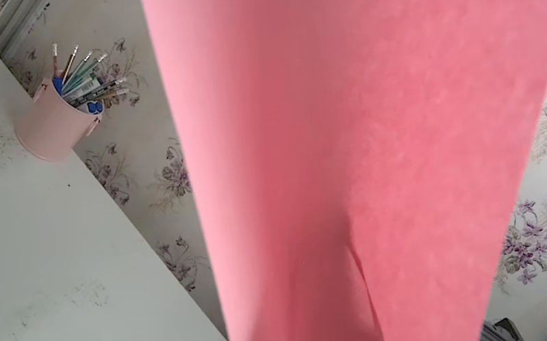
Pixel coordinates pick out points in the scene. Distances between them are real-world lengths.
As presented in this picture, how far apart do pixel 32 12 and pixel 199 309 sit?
61.1cm

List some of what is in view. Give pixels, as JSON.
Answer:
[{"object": "paper", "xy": [334, 72]}]

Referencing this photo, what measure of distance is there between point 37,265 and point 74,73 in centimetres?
30.8

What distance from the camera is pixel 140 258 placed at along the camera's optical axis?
80.7 centimetres

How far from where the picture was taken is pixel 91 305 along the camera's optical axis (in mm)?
673

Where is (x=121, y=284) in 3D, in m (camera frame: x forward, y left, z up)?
(0.740, 0.243, -0.170)

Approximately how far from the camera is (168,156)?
0.865m

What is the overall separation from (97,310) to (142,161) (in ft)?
0.957

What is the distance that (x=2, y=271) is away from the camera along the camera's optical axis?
60.3 cm

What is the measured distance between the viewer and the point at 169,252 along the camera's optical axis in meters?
0.901

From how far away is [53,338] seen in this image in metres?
0.600

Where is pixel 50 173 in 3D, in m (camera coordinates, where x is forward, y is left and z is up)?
(0.767, 0.372, -0.005)

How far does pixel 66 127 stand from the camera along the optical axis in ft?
2.451

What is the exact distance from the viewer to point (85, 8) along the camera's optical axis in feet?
2.780
